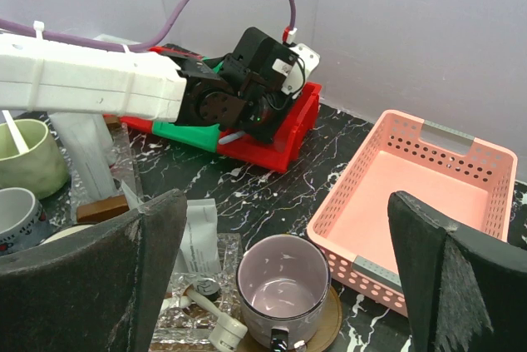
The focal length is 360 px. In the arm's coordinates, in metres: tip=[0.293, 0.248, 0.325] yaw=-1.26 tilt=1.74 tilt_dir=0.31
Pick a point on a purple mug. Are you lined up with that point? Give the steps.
Purple mug: at (282, 277)
Going straight down, the gripper lands: below the picture
Offset right in the picture ≈ -0.005 m
Offset up in the picture ≈ 0.117 m
Picture right, in the arm's axes = (cos(yaw), sin(yaw)) = (cos(-1.26), sin(-1.26)) = (0.306, -0.952)
Picture up, in the arm's axes = (-sin(yaw), cos(yaw)) = (0.952, 0.306)
Move = offset right × picture right + offset up × picture up = -0.005 × (0.306, -0.952) + 0.117 × (0.952, 0.306) = (0.110, 0.041) m
Goal = tip + move = (0.293, 0.248) + (0.110, 0.041) = (0.403, 0.289) m
Distance to move = √(0.110² + 0.041²) = 0.117 m
Lined up (within 0.02 m)? 0.117 ≥ 0.02, so no
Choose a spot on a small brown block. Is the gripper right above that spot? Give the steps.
Small brown block: at (94, 212)
Going straight down, the gripper lands: below the picture
Offset right in the picture ≈ -0.226 m
Offset up in the picture ≈ 0.178 m
Picture right, in the arm's axes = (cos(yaw), sin(yaw)) = (cos(-1.26), sin(-1.26)) = (0.306, -0.952)
Picture up, in the arm's axes = (-sin(yaw), cos(yaw)) = (0.952, 0.306)
Move = offset right × picture right + offset up × picture up = -0.226 × (0.306, -0.952) + 0.178 × (0.952, 0.306) = (0.100, 0.270) m
Goal = tip + move = (0.293, 0.248) + (0.100, 0.270) = (0.393, 0.518) m
Distance to move = √(0.100² + 0.270²) = 0.288 m
Lined up (within 0.02 m)? 0.288 ≥ 0.02, so no
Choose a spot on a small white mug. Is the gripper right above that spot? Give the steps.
Small white mug: at (6, 223)
Going straight down, the gripper lands: below the picture
Offset right in the picture ≈ -0.328 m
Offset up in the picture ≈ 0.169 m
Picture right, in the arm's axes = (cos(yaw), sin(yaw)) = (cos(-1.26), sin(-1.26)) = (0.306, -0.952)
Picture up, in the arm's axes = (-sin(yaw), cos(yaw)) = (0.952, 0.306)
Move = offset right × picture right + offset up × picture up = -0.328 × (0.306, -0.952) + 0.169 × (0.952, 0.306) = (0.061, 0.364) m
Goal = tip + move = (0.293, 0.248) + (0.061, 0.364) = (0.354, 0.612) m
Distance to move = √(0.061² + 0.364²) = 0.369 m
Lined up (within 0.02 m)? 0.369 ≥ 0.02, so no
